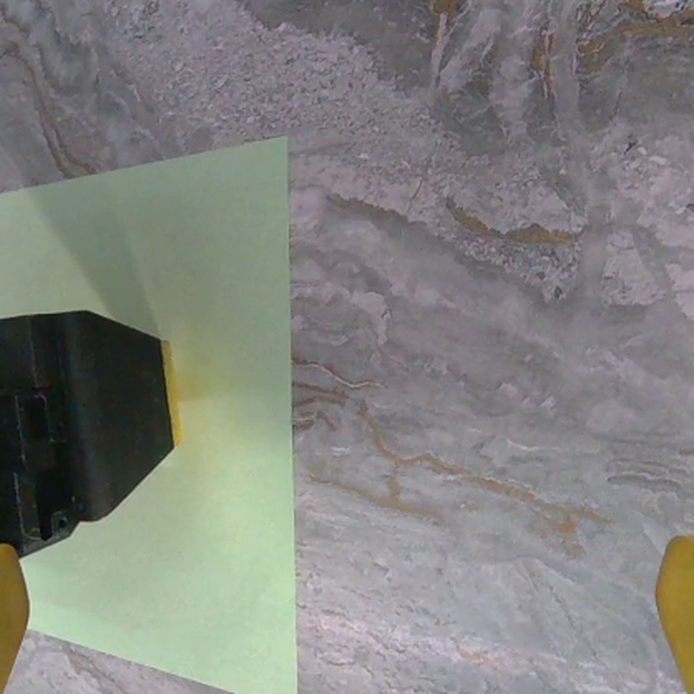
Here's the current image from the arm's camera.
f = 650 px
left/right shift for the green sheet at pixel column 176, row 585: Left: 61mm
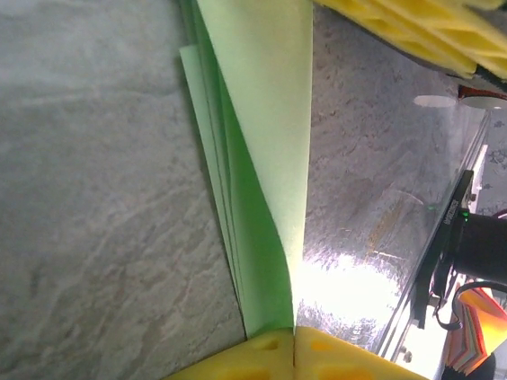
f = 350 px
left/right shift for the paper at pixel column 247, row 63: Left: 9mm
